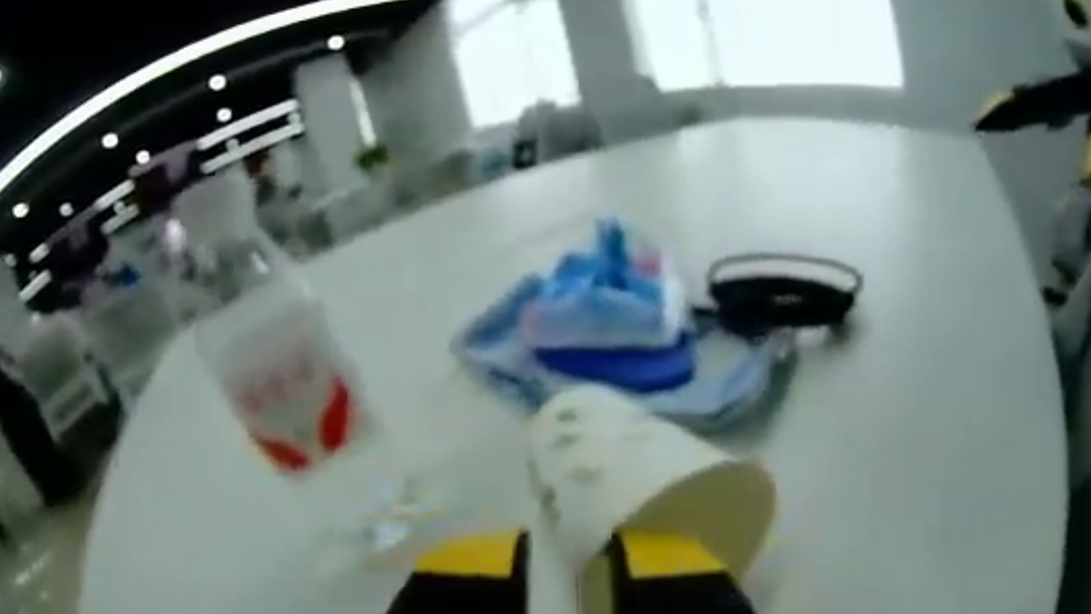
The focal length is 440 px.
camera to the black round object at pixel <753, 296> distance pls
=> about 310 mm
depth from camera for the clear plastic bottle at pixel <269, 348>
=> about 129 mm
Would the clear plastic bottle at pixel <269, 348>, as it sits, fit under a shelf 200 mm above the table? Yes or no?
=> yes
